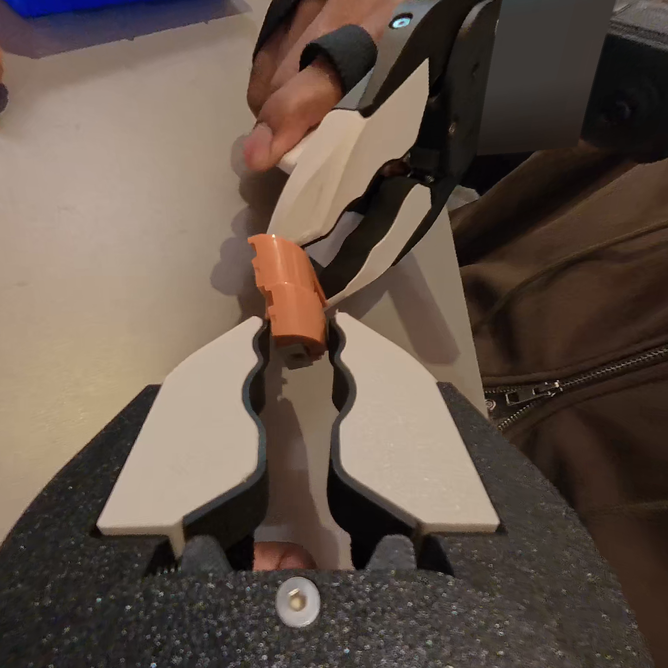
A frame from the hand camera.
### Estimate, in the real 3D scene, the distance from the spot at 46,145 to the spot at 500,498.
The distance is about 235 mm.

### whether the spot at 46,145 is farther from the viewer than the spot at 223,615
Yep.

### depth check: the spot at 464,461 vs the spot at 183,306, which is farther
The spot at 183,306, by depth.

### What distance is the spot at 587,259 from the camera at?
Roughly 262 mm.

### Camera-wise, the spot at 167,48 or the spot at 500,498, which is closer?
The spot at 500,498, by the look of it.

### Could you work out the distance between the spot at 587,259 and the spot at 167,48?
I get 312 mm.

